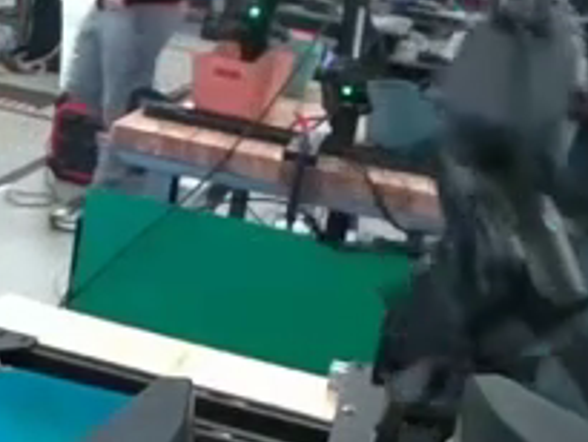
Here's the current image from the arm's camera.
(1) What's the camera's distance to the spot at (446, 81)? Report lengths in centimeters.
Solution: Close to 45.9 centimeters.
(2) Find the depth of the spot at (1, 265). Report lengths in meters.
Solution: 3.196 meters.
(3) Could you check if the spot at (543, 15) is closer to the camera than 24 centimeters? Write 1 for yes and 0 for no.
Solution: 0
